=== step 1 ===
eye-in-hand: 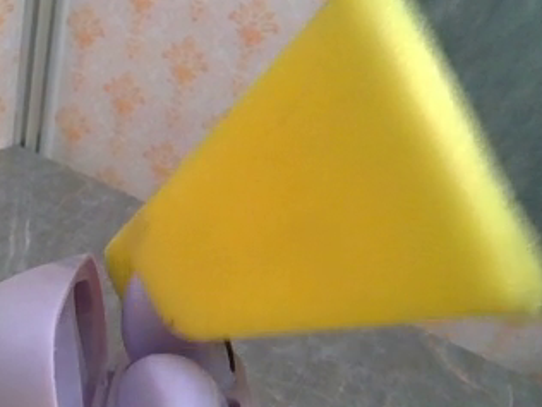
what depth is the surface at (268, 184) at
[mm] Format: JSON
{"result_mm": 65}
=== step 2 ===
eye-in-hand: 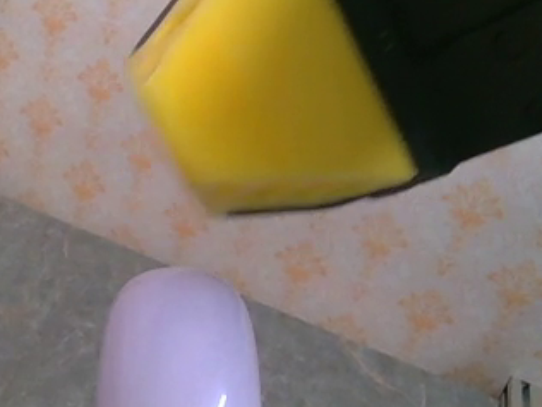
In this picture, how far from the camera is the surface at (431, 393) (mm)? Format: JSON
{"result_mm": 652}
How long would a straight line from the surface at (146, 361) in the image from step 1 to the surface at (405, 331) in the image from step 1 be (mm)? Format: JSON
{"result_mm": 629}
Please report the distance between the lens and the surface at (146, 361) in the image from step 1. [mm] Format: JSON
{"result_mm": 76}
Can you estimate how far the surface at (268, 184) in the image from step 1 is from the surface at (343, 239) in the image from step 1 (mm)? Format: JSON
{"result_mm": 9}
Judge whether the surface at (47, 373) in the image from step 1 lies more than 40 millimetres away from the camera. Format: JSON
{"result": true}
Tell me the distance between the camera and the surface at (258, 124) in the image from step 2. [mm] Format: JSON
{"result_mm": 110}
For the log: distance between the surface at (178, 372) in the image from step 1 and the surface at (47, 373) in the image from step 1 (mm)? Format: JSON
{"result_mm": 15}
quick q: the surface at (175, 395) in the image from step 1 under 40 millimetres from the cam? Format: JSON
{"result": false}
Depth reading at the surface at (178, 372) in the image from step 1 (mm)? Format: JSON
{"result_mm": 75}
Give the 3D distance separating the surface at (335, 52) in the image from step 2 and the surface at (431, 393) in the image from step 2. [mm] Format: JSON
{"result_mm": 579}
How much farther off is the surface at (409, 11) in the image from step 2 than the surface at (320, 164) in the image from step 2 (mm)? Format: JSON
{"result_mm": 32}
